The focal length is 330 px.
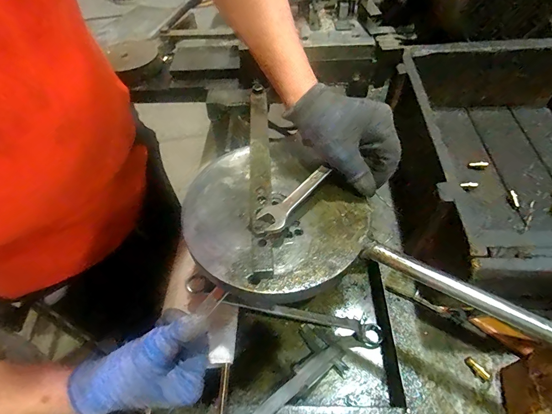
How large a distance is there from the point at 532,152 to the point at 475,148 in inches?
3.41

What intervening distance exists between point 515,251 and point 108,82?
0.43 meters

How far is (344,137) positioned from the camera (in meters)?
0.30

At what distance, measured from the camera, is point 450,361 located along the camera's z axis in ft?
1.24

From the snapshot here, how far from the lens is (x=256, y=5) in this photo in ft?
1.00

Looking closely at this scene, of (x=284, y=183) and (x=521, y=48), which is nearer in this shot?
(x=284, y=183)

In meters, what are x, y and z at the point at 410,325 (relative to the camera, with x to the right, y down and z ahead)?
(0.164, 0.144, 0.406)

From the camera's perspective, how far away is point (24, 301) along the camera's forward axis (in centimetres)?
60.7

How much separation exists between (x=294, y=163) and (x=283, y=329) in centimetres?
23.6

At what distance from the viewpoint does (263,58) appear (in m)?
0.33

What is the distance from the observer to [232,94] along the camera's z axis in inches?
18.42

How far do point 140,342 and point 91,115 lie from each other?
0.21 m

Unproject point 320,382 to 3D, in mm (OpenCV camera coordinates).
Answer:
(56, 222, 421)

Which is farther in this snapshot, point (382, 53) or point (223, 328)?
point (382, 53)

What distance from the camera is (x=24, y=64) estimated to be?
0.711ft

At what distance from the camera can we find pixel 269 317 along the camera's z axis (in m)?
0.48

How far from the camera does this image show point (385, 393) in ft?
1.32

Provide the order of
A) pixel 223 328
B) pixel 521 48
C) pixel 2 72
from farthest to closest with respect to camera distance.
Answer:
pixel 521 48 → pixel 223 328 → pixel 2 72

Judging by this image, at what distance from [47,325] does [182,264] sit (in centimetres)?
35.4

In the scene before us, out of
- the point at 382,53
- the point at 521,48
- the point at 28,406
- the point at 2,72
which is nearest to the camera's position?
the point at 2,72

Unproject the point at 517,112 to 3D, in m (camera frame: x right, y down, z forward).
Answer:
(0.423, -0.166, 0.584)

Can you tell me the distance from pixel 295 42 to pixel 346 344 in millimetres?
372

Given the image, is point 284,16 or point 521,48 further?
point 521,48
